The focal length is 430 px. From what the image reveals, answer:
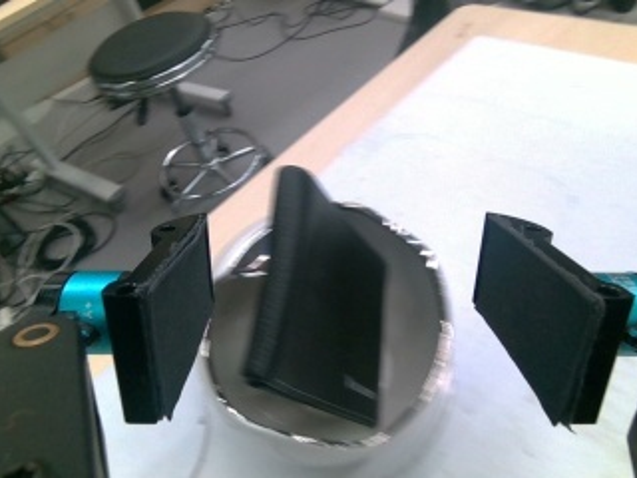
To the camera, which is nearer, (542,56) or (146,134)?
(542,56)

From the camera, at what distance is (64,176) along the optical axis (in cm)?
151.8

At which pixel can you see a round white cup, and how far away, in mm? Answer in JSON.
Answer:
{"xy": [434, 299], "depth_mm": 230}

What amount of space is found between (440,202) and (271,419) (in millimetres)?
241

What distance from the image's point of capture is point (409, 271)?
0.252 m

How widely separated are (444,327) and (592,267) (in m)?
0.157

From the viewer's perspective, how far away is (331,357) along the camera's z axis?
0.200m

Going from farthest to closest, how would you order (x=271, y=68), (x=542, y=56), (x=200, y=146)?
1. (x=271, y=68)
2. (x=200, y=146)
3. (x=542, y=56)

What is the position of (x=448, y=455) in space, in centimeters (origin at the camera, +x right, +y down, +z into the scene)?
(7.4, 12.3, 24.6)

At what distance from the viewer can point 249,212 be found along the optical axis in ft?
1.360

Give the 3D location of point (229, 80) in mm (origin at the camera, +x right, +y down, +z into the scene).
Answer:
(-379, -676, 1834)

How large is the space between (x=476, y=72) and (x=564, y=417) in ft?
1.557

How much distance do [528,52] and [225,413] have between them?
49.8 cm

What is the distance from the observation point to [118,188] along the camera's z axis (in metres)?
1.419

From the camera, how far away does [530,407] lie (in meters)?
0.256

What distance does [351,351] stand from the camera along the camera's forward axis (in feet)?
0.717

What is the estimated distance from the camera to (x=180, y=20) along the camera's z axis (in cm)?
103.1

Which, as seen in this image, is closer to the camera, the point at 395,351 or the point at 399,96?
the point at 395,351
